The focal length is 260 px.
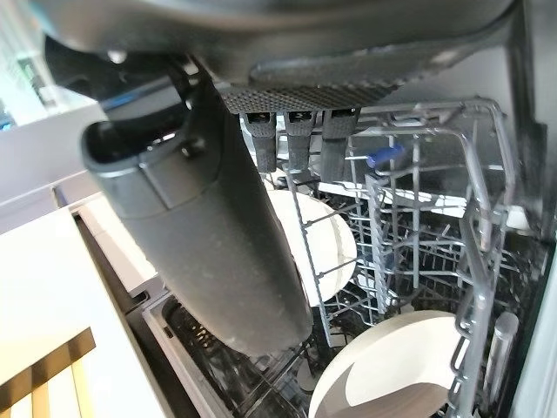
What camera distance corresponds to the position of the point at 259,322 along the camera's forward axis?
8.1cm

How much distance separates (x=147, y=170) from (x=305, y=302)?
70 mm

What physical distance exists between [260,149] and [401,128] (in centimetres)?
14.7

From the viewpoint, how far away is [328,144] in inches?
5.30

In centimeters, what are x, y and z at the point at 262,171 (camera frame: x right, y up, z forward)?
(-1.0, 2.9, 16.5)

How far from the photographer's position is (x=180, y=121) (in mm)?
51

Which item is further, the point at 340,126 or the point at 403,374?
the point at 403,374

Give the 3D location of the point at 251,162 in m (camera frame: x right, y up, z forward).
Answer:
(-0.007, 0.013, 0.063)

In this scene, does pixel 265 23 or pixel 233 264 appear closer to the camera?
pixel 265 23

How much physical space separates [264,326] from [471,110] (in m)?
0.237

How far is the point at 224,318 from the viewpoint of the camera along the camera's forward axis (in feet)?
0.251

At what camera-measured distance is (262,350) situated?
9.3 cm

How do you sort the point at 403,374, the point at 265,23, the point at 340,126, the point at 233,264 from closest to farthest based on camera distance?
the point at 265,23
the point at 233,264
the point at 340,126
the point at 403,374

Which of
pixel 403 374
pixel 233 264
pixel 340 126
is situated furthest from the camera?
pixel 403 374

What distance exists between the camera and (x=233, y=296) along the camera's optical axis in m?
0.071

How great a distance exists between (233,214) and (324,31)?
3.8 centimetres

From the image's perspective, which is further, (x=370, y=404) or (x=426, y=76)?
(x=370, y=404)

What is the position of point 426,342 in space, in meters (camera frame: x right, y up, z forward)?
(0.163, -0.137, 0.287)

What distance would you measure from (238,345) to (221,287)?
0.110 feet

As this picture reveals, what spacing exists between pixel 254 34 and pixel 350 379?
1.098 ft

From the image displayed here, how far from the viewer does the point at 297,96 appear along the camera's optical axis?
76mm

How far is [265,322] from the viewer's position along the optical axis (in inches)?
3.23

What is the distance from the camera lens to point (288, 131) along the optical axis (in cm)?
13.6
